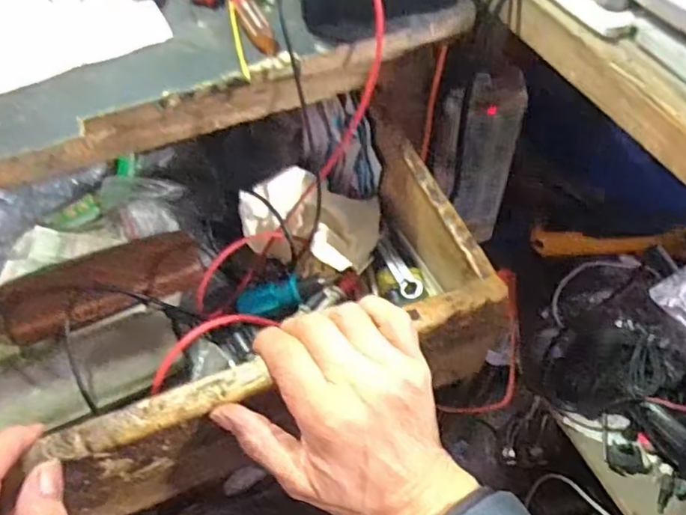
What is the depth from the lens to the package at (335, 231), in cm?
48.2
